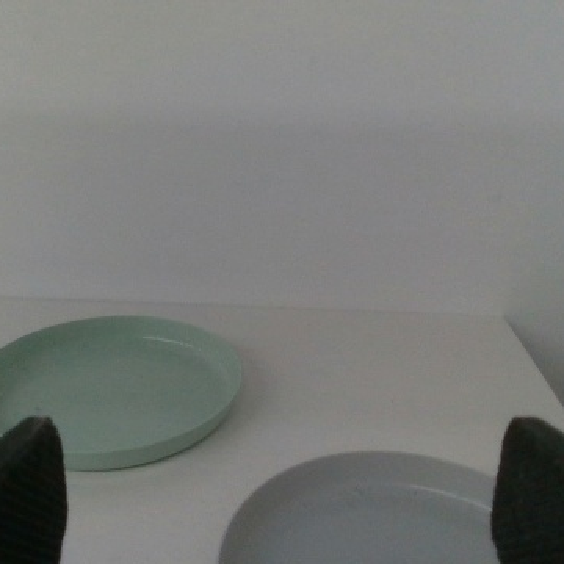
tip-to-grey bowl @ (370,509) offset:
Right: 7cm, down: 19cm and forward: 24cm.
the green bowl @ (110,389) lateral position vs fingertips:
Left: 11cm.
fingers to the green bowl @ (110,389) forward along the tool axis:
37cm.
